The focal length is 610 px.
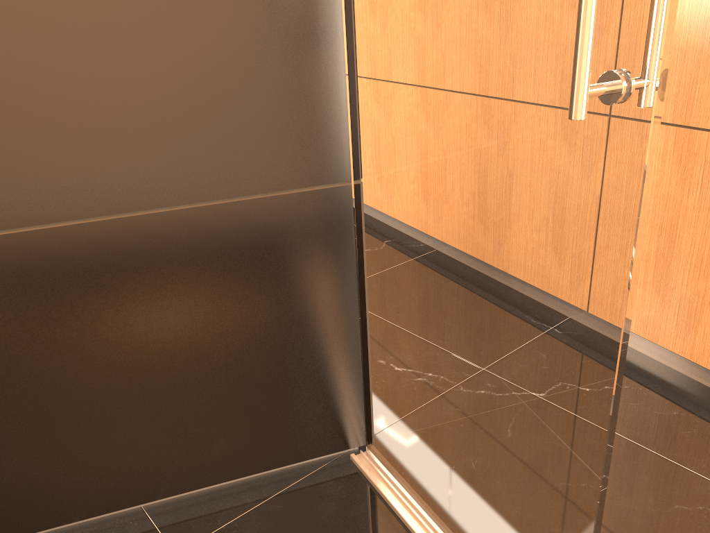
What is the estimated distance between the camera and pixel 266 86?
1485mm

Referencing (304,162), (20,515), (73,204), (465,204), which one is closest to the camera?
(465,204)

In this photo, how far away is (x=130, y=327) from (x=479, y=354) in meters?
0.90

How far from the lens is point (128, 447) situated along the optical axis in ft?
5.66

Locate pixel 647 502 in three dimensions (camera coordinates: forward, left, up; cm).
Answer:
(179, -85, -69)

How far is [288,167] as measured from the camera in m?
1.58

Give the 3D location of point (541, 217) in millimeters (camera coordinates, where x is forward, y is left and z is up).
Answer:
(1054, -319, 84)

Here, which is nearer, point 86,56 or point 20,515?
point 86,56

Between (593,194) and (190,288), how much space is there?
1053mm

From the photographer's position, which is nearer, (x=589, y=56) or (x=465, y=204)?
(x=589, y=56)

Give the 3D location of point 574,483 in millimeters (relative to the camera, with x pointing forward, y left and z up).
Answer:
(1141, -407, -402)

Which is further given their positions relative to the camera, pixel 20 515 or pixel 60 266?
pixel 20 515

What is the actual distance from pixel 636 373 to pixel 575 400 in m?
1.48

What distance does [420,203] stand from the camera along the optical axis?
1.37 m

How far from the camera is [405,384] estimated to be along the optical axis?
165 centimetres

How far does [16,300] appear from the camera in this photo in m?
1.48

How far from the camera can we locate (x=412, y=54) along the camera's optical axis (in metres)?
1.26

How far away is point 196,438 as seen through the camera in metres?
1.78

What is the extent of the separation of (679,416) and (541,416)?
4.09 feet

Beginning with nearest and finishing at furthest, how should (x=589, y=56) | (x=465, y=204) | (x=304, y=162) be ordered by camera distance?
(x=589, y=56)
(x=465, y=204)
(x=304, y=162)

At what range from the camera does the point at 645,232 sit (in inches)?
90.4

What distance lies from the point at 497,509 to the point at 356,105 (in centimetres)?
101

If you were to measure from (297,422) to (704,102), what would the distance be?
5.42ft
